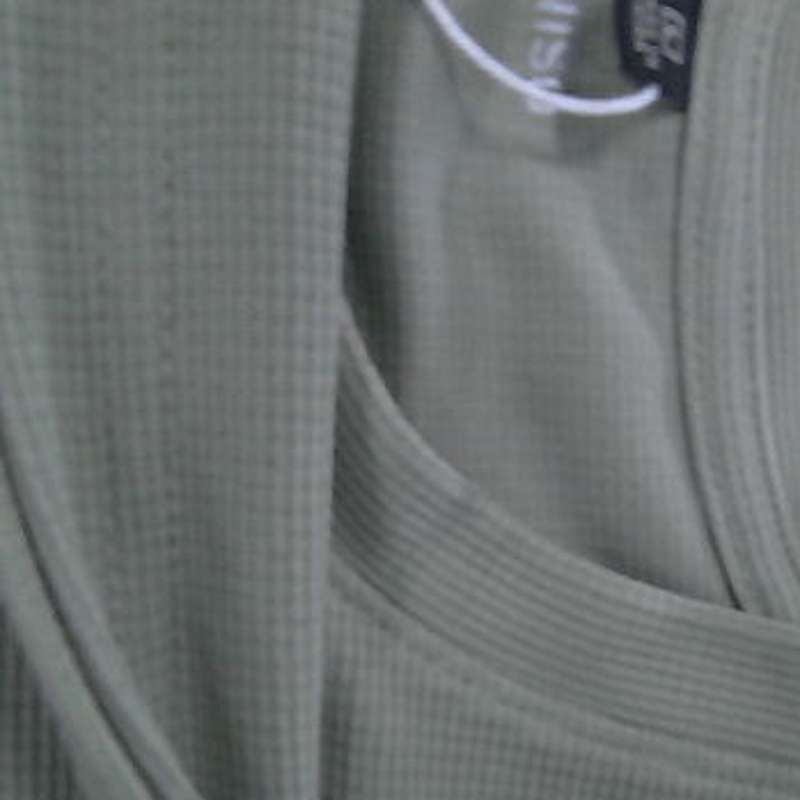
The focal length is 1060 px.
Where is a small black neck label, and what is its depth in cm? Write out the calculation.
Location: (665, 46)
Edges: (617, 40), (695, 40)
Span in the image = 695 − 617 = 78 px
Real span ≈ 1.0 cm
Depth = focal length × real span / span in the image = 1060 × 1.0 / 78 = 13.6 cm
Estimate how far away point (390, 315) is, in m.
0.13
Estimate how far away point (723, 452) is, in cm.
14.3
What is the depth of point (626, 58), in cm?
13.6
